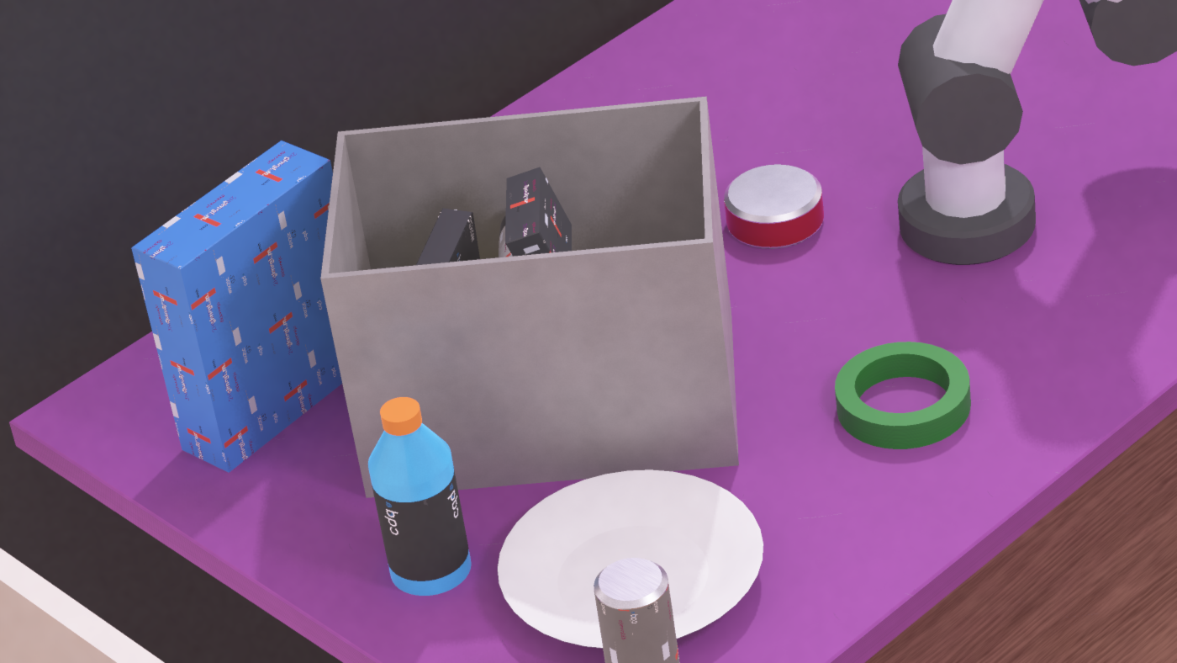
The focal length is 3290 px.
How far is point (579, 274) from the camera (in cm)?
250.3
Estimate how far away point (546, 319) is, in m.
2.529
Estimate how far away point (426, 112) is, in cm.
311.2
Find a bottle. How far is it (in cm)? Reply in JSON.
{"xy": [418, 503], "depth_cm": 248.1}
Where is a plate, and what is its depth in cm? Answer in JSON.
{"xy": [626, 525], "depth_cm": 256.8}
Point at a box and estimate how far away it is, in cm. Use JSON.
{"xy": [244, 305], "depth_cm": 263.2}
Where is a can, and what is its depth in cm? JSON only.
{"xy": [773, 206], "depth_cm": 283.1}
